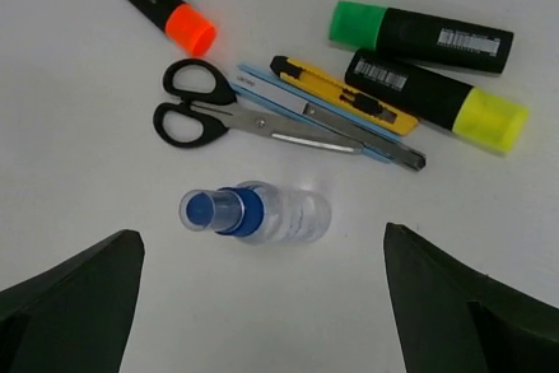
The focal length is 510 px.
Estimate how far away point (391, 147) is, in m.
0.296
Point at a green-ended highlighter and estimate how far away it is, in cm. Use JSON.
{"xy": [420, 33], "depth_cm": 28.6}
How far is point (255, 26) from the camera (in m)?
0.348
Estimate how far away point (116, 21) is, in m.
0.401
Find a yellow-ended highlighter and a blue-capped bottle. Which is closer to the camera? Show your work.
Yellow-ended highlighter: at (437, 99), depth ~ 27.9 cm
Blue-capped bottle: at (259, 214), depth ~ 23.0 cm
Compare the depths: 23.0 < 27.9
Closer to the camera: blue-capped bottle
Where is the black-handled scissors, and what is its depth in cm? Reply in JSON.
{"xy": [252, 112], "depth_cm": 33.6}
